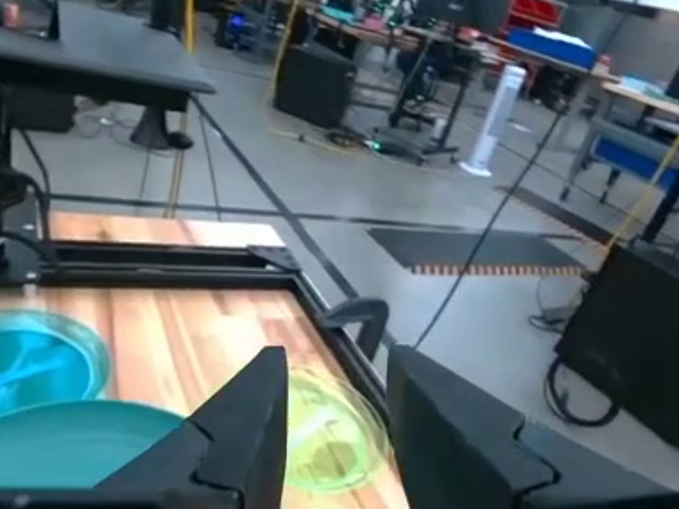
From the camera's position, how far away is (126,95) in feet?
3.083

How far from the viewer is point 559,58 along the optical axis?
4.669 meters

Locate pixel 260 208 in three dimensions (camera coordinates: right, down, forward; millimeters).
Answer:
(-396, -225, 2858)

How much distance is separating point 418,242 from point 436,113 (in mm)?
2041

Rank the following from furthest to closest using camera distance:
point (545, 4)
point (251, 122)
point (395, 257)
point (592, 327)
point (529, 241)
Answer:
point (545, 4) → point (251, 122) → point (529, 241) → point (395, 257) → point (592, 327)

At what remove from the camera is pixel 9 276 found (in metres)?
0.553

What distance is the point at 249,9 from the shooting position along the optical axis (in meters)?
5.107

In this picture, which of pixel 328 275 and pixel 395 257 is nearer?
pixel 328 275

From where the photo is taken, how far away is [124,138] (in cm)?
317.0

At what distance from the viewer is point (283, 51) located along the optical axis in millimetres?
4246

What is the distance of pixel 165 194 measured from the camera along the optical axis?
2708 millimetres

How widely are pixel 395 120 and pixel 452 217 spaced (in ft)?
4.067

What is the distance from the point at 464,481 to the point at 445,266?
288.9cm

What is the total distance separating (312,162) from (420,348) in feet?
6.027

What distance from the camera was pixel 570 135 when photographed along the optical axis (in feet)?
17.653

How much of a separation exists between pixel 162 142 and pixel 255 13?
2409mm

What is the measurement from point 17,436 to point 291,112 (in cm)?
416.1

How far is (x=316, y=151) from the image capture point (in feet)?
12.918

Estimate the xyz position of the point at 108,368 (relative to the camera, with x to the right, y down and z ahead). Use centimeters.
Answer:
(-20.7, 10.1, 49.9)

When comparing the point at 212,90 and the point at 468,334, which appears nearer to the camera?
the point at 212,90

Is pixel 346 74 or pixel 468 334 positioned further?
pixel 346 74

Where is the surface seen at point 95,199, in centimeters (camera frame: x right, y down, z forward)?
(-106.1, -23.8, 244.3)

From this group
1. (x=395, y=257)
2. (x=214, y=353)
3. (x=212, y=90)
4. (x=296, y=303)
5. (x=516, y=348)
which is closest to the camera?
(x=214, y=353)
